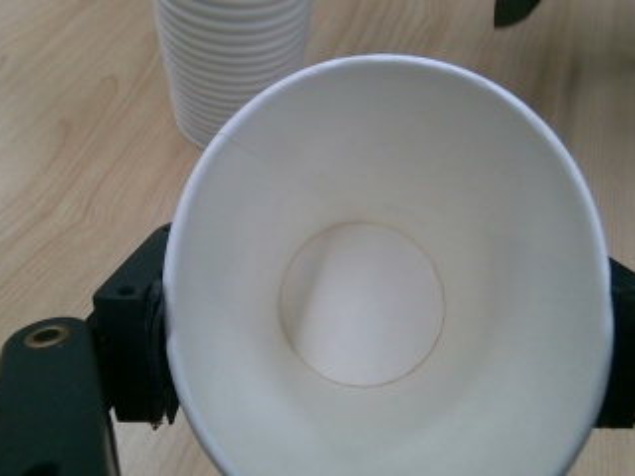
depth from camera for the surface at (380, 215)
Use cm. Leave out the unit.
11.5

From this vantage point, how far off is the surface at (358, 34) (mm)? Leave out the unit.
313

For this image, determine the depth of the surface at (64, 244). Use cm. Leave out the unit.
20.6

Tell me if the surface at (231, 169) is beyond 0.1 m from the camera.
no

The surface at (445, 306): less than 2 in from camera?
no

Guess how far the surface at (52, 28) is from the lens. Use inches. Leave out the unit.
10.8

